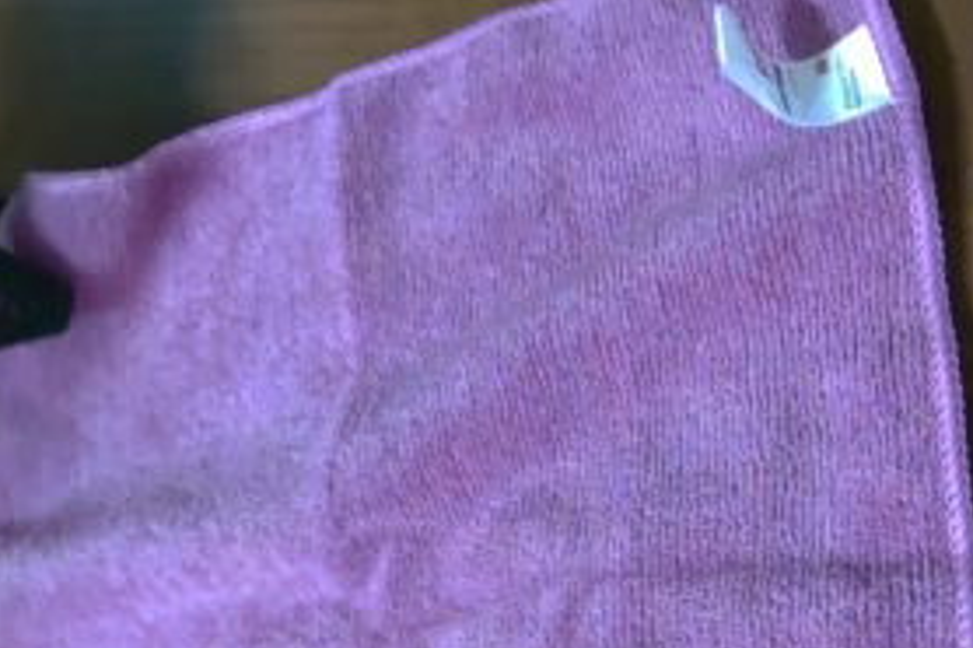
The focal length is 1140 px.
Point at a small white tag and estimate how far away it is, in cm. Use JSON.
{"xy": [824, 89], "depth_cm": 22.9}
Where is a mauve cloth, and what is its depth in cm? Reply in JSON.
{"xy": [460, 625], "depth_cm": 25.8}
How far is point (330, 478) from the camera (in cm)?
27.1
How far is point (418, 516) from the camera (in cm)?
26.2
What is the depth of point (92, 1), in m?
0.349
